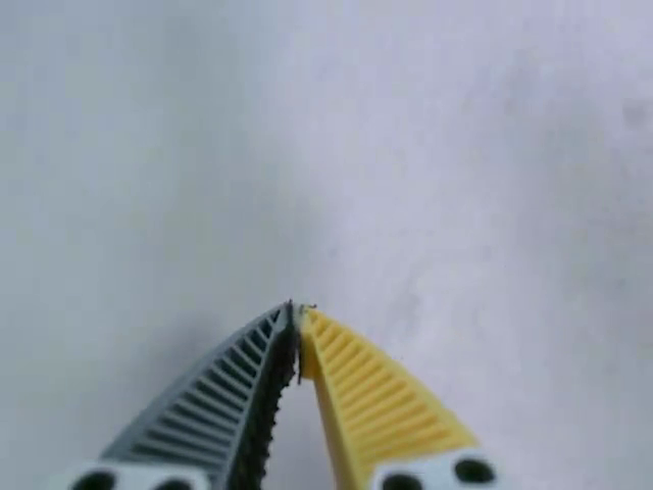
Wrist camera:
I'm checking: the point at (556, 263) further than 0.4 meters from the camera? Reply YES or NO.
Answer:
NO
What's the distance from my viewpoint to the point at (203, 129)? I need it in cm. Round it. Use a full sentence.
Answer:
The point at (203, 129) appears at a camera distance of 20 centimeters.
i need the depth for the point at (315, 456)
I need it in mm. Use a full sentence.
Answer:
The point at (315, 456) has a depth from the camera of 171 millimeters.
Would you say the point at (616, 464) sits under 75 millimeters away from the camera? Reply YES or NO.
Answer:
NO
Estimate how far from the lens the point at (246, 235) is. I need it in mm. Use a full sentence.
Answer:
The range from the camera to the point at (246, 235) is 187 millimeters.
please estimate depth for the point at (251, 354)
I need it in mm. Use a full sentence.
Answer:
The estimated depth of the point at (251, 354) from the camera is 107 millimeters.
